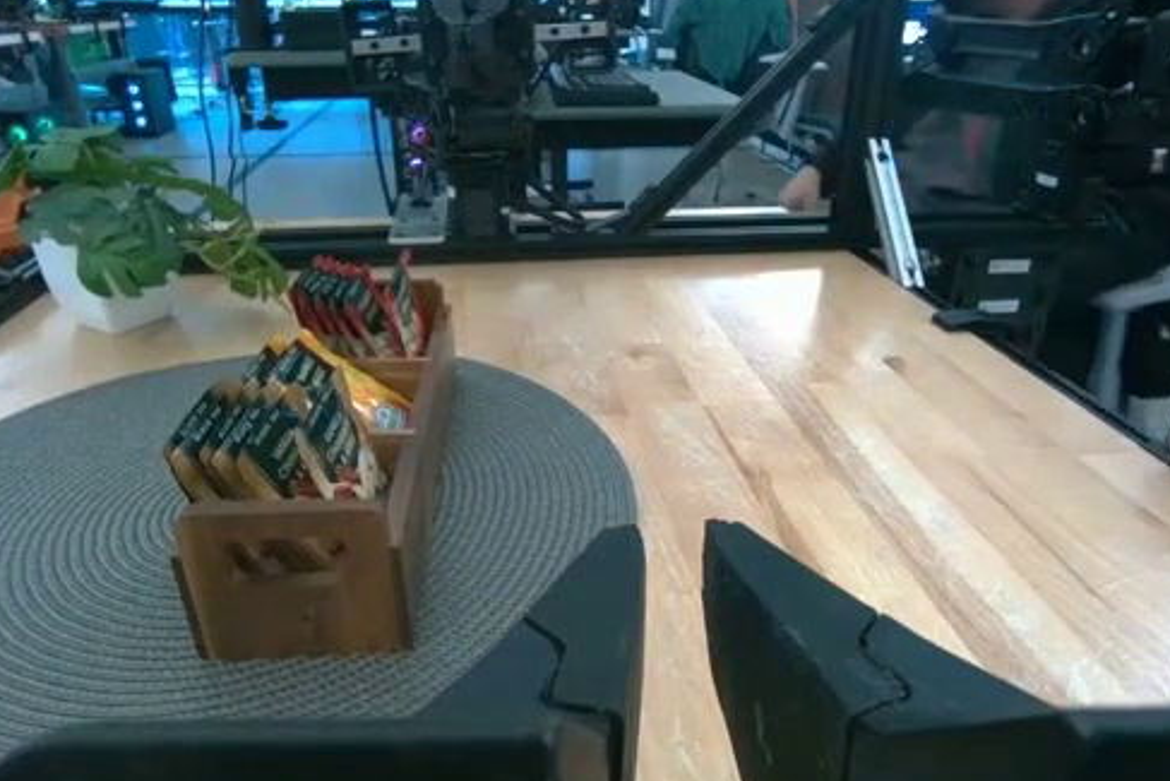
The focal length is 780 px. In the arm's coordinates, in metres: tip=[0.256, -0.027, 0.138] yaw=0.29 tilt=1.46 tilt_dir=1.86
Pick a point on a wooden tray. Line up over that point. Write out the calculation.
Wooden tray: at (299, 597)
Where the gripper would land: below the picture
Offset right in the picture ≈ -0.116 m
Offset up in the picture ≈ 0.130 m
Picture right, in the arm's axes = (cos(yaw), sin(yaw)) = (cos(0.29), sin(0.29)) = (0.958, 0.286)
Picture up, in the arm's axes = (-sin(yaw), cos(yaw)) = (-0.286, 0.958)
Move = offset right × picture right + offset up × picture up = -0.116 × (0.958, 0.286) + 0.130 × (-0.286, 0.958) = (-0.148, 0.091) m
New position = tip + move = (0.256, -0.027) + (-0.148, 0.091) = (0.108, 0.064) m
Distance to move = √((-0.148)² + 0.091²) = 0.174 m
Already lined up (within 0.02 m)? 0.174 ≥ 0.02, so no
